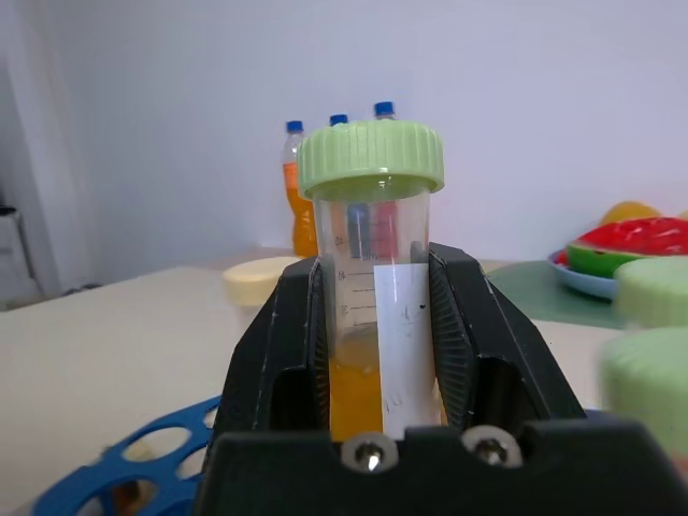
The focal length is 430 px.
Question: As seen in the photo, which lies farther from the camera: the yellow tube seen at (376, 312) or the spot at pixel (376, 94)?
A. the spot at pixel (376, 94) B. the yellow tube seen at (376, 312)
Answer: A. the spot at pixel (376, 94)

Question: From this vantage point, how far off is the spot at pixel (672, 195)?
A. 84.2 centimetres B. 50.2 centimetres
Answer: B. 50.2 centimetres

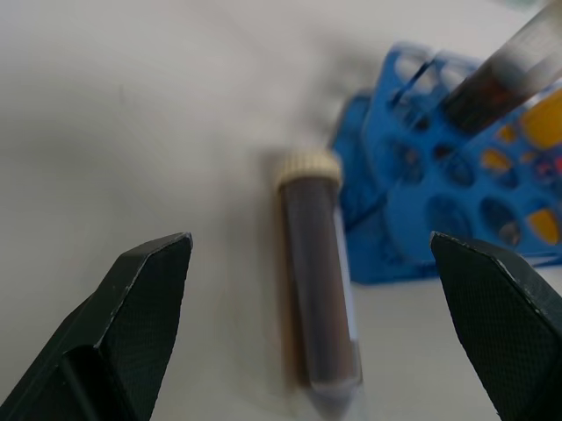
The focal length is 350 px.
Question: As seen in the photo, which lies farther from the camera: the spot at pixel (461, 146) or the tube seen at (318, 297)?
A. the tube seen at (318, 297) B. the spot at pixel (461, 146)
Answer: B. the spot at pixel (461, 146)

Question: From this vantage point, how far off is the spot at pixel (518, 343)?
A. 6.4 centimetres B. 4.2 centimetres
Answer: A. 6.4 centimetres

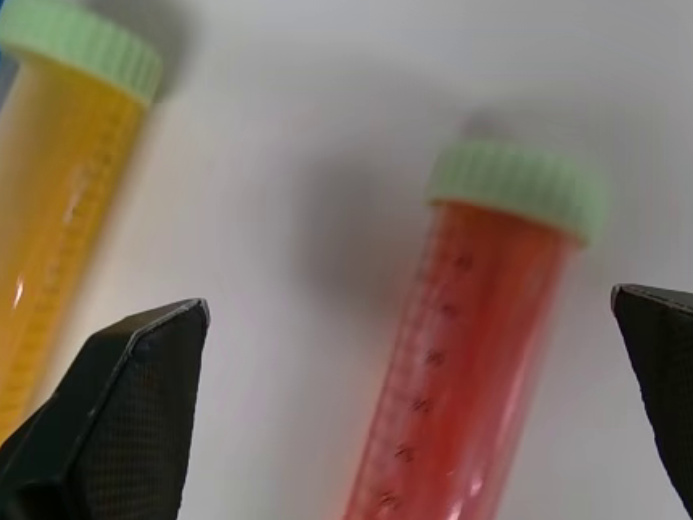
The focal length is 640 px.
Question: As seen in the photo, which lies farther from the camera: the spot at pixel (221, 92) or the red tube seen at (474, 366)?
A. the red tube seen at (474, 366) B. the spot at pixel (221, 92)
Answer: B. the spot at pixel (221, 92)

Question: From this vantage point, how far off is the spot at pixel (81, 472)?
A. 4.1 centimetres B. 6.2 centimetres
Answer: B. 6.2 centimetres

